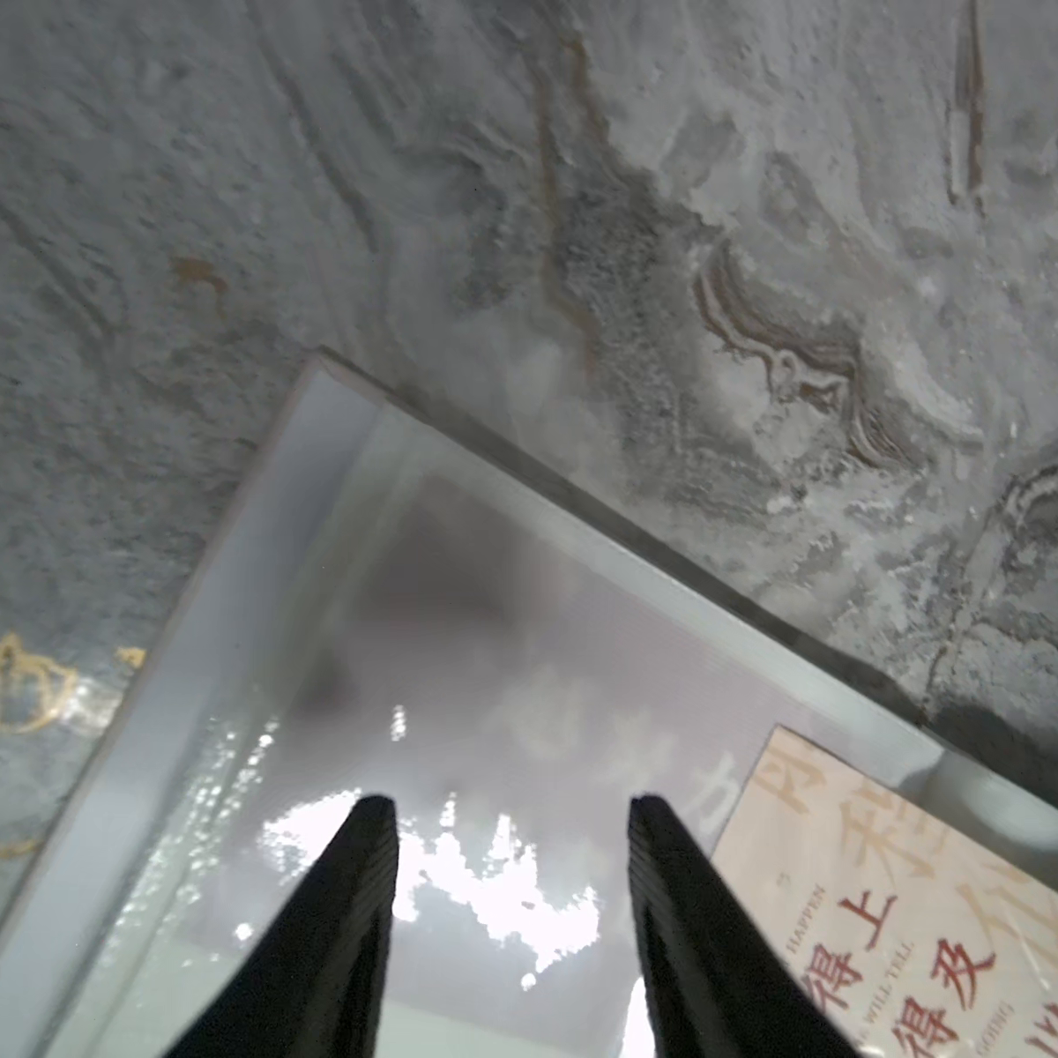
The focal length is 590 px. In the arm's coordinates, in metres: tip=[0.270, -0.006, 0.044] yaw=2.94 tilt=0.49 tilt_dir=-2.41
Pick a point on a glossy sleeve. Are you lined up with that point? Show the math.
Glossy sleeve: at (462, 640)
Going straight down, the gripper lands at: (476, 750)
Gap right in the picture ≈ -0.003 m
Gap up in the picture ≈ 0.023 m
Picture right, in the arm's axes = (cos(yaw), sin(yaw)) = (cos(2.94), sin(2.94)) = (-0.980, 0.200)
Picture up, in the arm's axes = (-sin(yaw), cos(yaw)) = (-0.200, -0.980)
Move = gap right × picture right + gap up × picture up = -0.003 × (-0.980, 0.200) + 0.023 × (-0.200, -0.980) = (-0.002, -0.023) m
Goal = tip + move = (0.270, -0.006) + (-0.002, -0.023) = (0.268, -0.029) m
Length of the move = √((-0.002)² + (-0.023)²) = 0.023 m
Lined up (within 0.02 m)? 0.023 ≥ 0.02, so no
